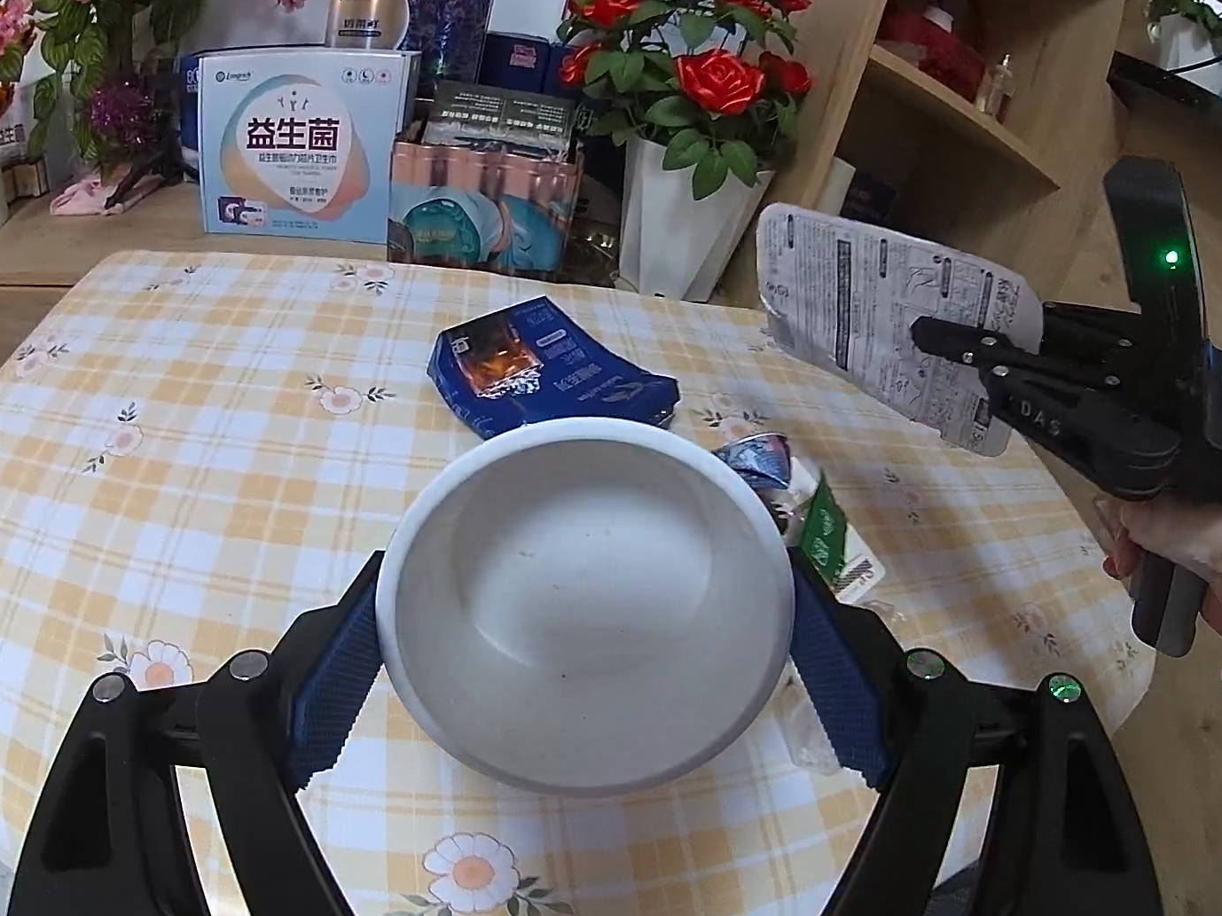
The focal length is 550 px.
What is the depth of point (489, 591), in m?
0.127
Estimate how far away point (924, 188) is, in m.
0.808
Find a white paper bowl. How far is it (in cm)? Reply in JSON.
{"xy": [585, 595], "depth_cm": 13.0}
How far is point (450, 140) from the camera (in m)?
0.588
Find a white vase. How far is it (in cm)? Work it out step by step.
Position in the image: (678, 243)
Edge pixels: (623, 211), (739, 241)
Apparent size = √((739 − 623)² + (241 − 211)²) = 120 px
True size ≈ 14.0 cm
Depth = focal length × true size ÷ apparent size = 550 × 14.0 ÷ 120 = 64.2 cm
